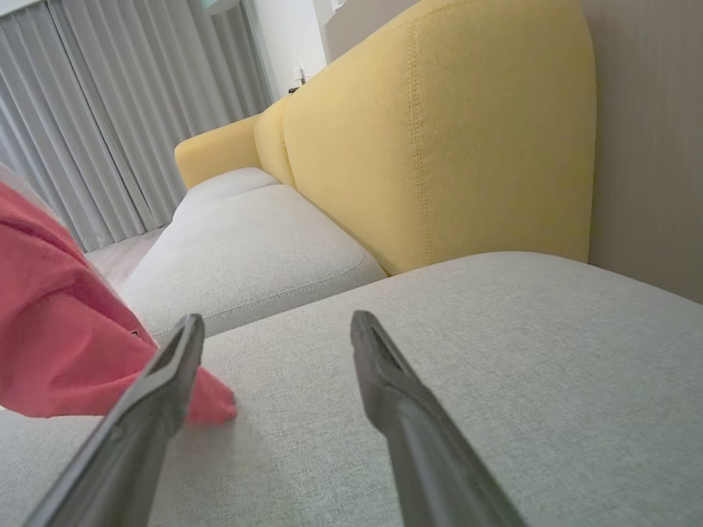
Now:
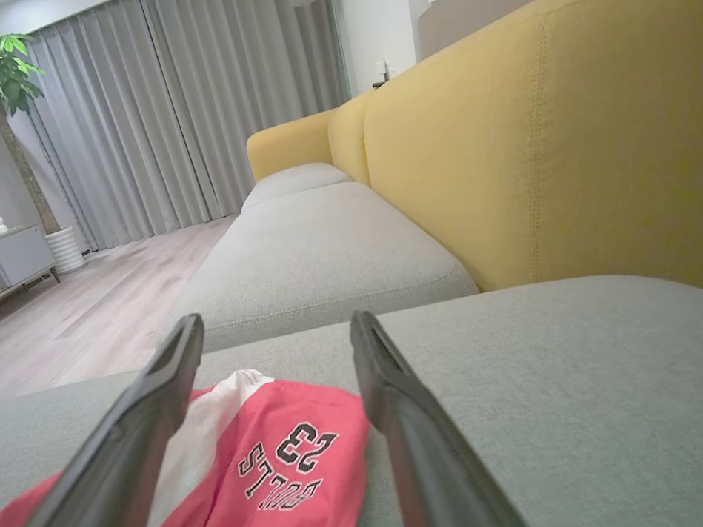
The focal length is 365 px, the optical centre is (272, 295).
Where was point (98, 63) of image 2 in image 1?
[8, 75]
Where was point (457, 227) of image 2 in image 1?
[366, 221]
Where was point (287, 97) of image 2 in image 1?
[212, 104]
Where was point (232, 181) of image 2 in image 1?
[164, 191]
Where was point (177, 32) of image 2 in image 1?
[91, 42]
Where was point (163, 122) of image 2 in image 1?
[85, 134]
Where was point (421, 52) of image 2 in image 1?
[329, 57]
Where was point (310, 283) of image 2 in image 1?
[232, 286]
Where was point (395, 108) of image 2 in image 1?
[305, 112]
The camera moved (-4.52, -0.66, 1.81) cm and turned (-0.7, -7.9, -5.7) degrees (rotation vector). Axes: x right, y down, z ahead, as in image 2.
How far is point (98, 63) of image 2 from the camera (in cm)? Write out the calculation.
Same point in image 1: (8, 75)
Lens distortion: too large to triangulate
Estimated depth ≈ 324.1 cm
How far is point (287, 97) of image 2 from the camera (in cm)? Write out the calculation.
Same point in image 1: (212, 104)
Lens distortion: small
Without the rotation = (212, 104) rotated by (0.7, 7.9, 5.7) degrees = (282, 98)
Disparity in x = 282 − 287 = -5 px, too small to triangulate
Estimated depth ≈ 328.4 cm
